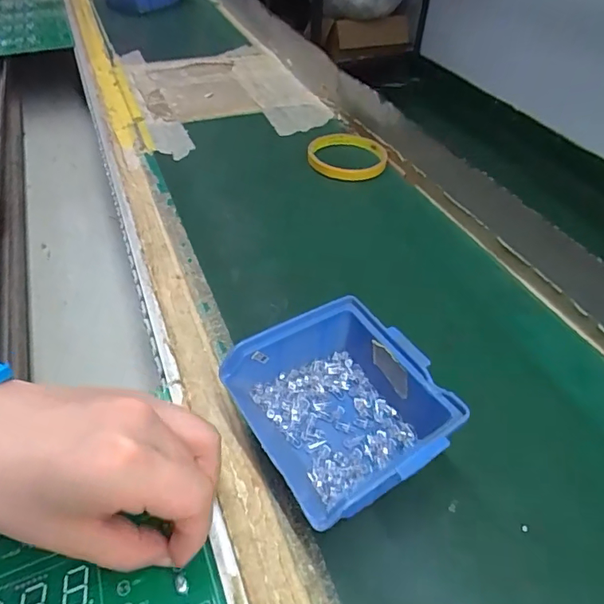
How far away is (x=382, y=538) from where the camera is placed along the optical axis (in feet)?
0.81

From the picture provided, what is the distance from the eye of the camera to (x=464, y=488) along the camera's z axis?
268 mm

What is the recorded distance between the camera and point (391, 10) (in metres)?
2.33

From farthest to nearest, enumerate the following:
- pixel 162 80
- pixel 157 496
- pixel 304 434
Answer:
pixel 162 80, pixel 304 434, pixel 157 496

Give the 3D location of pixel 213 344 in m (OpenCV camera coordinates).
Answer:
(-0.060, 0.029, 0.325)

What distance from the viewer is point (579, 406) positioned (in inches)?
11.93

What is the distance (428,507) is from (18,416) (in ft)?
0.67

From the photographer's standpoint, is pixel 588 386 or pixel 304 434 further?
pixel 588 386

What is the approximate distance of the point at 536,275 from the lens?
370mm

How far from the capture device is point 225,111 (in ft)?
1.98

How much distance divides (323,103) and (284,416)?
46.9 cm

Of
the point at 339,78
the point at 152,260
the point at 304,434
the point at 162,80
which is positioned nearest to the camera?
the point at 304,434

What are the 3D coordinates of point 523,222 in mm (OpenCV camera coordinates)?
(168, -60, 365)

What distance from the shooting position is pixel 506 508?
262mm

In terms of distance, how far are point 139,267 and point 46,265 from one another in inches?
9.39

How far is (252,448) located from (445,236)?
0.27 metres

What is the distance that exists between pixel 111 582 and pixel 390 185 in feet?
1.33

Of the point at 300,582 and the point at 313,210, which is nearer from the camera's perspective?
the point at 300,582

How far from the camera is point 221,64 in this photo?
716 mm

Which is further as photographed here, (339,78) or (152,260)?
(339,78)

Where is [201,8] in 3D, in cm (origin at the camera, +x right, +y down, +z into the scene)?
(-21.1, -61.3, 96.4)

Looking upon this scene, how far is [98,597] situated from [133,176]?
36.9cm

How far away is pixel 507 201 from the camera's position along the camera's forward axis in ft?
1.22
